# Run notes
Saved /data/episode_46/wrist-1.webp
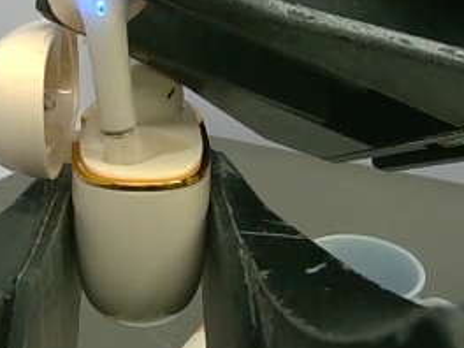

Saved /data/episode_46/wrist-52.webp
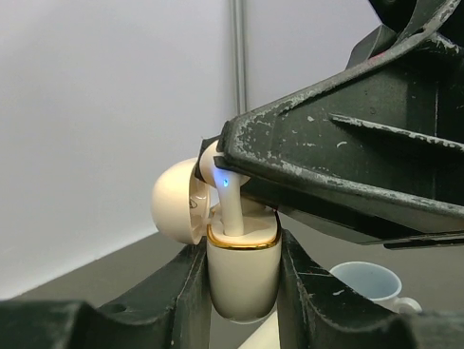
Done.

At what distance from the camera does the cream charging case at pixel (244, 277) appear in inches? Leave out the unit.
4.6
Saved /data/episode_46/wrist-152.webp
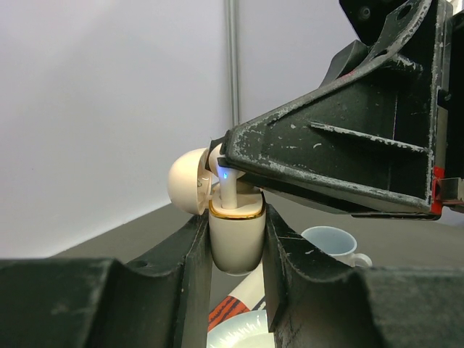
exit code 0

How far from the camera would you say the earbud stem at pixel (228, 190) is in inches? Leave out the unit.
4.3
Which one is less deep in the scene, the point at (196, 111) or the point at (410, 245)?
point at (410, 245)
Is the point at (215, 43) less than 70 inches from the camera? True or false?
true
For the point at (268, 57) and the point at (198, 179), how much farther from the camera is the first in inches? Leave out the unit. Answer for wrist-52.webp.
32.8
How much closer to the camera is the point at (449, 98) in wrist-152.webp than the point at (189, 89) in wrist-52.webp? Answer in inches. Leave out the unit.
30.7
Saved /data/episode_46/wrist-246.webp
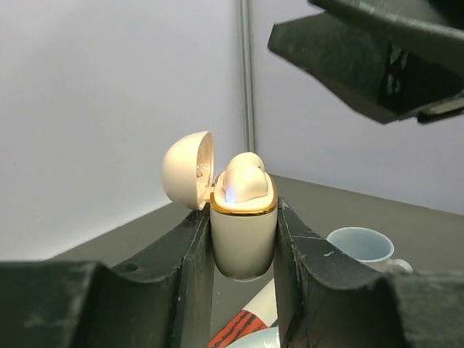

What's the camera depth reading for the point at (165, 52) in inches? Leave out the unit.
31.3
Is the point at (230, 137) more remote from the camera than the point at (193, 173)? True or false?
true
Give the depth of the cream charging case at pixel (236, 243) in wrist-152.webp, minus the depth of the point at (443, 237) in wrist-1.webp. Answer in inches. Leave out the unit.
-23.7
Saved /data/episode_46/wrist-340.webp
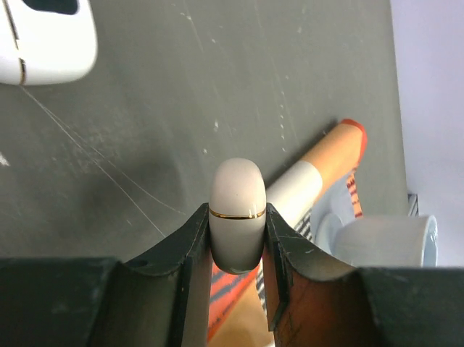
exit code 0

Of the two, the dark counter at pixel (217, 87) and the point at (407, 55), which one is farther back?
point at (407, 55)
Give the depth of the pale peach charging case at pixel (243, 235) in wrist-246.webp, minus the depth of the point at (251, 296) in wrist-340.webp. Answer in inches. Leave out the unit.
-3.6
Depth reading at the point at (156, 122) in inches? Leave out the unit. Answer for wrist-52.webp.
33.1
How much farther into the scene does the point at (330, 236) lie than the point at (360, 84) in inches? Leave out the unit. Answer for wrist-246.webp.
12.3
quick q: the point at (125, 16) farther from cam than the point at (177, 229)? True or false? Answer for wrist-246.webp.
true
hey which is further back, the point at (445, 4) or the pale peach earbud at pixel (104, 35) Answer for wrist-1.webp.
point at (445, 4)
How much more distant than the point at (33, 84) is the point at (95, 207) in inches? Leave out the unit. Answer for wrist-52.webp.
4.7
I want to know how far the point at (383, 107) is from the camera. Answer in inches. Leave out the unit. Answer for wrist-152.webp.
4.8
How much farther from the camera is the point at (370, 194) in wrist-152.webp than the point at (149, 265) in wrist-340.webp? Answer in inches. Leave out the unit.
1.2
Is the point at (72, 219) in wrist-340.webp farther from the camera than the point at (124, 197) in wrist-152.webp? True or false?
false
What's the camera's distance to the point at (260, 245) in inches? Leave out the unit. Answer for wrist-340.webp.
4.6
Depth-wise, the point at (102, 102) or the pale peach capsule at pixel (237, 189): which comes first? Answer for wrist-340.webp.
pale peach capsule at pixel (237, 189)
